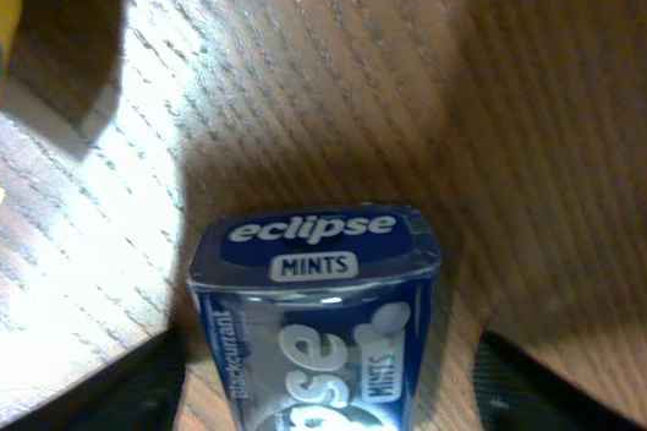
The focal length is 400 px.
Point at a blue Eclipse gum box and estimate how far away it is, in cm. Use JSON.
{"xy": [313, 277], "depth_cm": 5.9}
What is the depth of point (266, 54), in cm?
6.3
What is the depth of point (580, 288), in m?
0.088
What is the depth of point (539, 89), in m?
0.066
